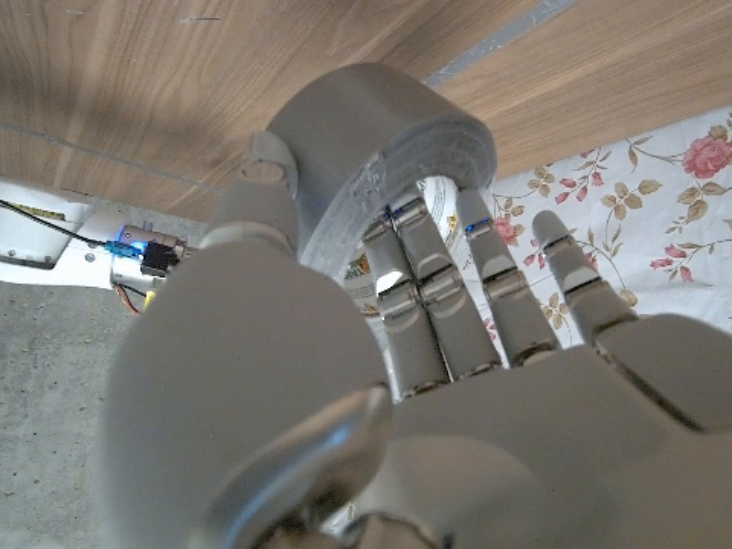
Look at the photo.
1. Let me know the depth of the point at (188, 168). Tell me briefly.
It's roughly 637 millimeters from the lens.
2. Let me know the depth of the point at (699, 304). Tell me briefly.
It's roughly 329 millimeters from the lens.
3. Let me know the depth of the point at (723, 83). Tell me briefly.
It's roughly 312 millimeters from the lens.
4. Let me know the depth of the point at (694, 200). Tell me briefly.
It's roughly 347 millimeters from the lens.
